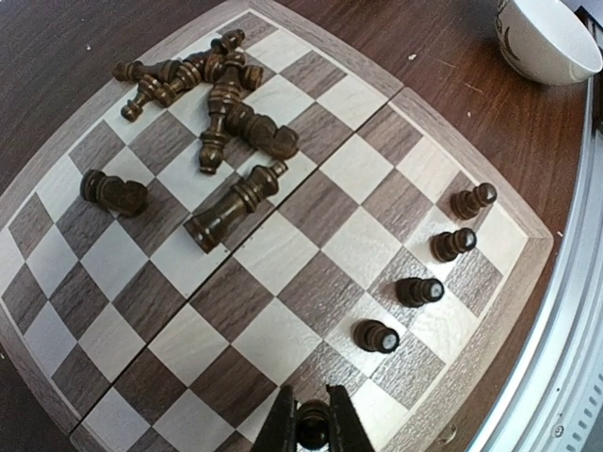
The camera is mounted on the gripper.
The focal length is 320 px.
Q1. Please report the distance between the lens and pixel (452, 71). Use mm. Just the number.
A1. 220

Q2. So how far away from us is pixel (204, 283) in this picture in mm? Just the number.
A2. 141

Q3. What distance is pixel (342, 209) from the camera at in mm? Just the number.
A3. 156

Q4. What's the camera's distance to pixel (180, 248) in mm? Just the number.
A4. 143

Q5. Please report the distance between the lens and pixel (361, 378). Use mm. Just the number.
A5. 140

